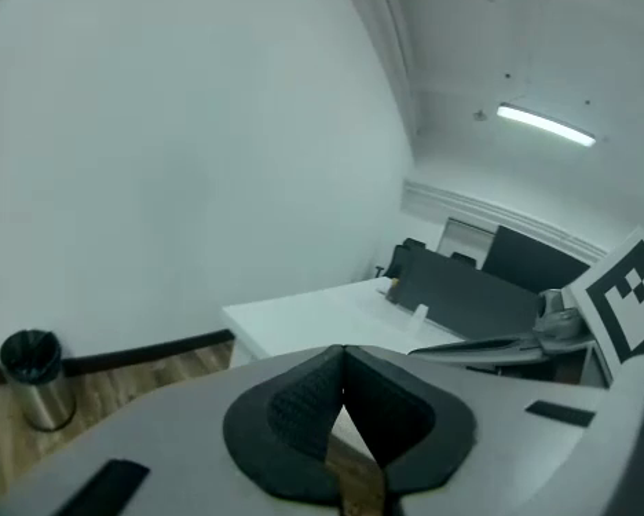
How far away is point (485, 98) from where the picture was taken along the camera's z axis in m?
1.795

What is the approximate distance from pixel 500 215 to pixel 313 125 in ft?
10.313

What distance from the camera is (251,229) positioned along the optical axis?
116.4 centimetres

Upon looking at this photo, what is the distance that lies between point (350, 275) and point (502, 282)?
2.093 meters

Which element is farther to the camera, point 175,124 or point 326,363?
point 175,124

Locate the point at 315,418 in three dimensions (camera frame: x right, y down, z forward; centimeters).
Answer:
(-0.4, 7.3, 8.2)

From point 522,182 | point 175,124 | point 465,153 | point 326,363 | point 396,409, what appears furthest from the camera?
point 465,153

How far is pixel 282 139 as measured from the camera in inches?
42.17

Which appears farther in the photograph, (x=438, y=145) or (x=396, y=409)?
(x=438, y=145)

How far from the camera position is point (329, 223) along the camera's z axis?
180.6cm

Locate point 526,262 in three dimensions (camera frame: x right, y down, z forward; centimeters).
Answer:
(82.4, 3.2, 61.8)

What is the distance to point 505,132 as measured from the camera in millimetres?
2222

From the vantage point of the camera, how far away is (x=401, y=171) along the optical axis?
115.58 inches

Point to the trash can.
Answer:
(33, 374)

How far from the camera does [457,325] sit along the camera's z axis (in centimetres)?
64.4

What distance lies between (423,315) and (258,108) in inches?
46.92

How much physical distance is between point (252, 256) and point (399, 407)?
1276mm

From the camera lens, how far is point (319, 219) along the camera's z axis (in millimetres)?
1669
